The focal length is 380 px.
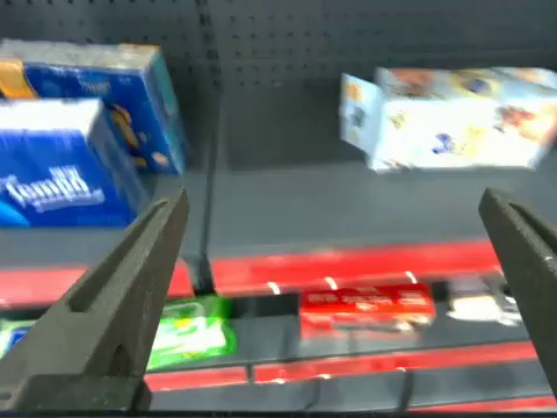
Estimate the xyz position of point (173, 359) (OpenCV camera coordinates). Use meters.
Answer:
(-0.192, 0.276, 0.693)

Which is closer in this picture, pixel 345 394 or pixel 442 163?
pixel 442 163

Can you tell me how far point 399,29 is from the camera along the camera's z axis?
521 mm

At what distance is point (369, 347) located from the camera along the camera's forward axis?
0.71m

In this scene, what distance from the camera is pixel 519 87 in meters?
0.39

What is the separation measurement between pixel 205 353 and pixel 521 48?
732 millimetres

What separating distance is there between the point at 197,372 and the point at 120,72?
54.9 cm

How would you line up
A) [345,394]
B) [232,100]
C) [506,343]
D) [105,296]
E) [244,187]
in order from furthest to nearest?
[345,394] > [506,343] > [232,100] > [244,187] > [105,296]

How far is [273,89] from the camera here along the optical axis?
582 millimetres

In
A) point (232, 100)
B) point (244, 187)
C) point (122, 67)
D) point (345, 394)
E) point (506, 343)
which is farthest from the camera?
point (345, 394)

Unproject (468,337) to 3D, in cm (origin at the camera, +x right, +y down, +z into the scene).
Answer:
(37.8, 25.7, 71.4)

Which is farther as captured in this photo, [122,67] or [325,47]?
[325,47]

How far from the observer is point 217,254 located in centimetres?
40.3

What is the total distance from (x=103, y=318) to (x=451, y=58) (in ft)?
2.02

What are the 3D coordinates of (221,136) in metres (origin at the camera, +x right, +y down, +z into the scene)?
(-0.079, -0.099, 0.525)

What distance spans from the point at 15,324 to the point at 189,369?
368 millimetres

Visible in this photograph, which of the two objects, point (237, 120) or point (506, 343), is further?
point (506, 343)

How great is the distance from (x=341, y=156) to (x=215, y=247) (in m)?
0.20

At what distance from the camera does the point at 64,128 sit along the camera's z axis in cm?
32.6

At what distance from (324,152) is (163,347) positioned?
0.46 meters

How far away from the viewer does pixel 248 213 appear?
0.44 m

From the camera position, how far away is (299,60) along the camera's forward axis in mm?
553

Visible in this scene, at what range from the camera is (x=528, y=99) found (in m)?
0.38
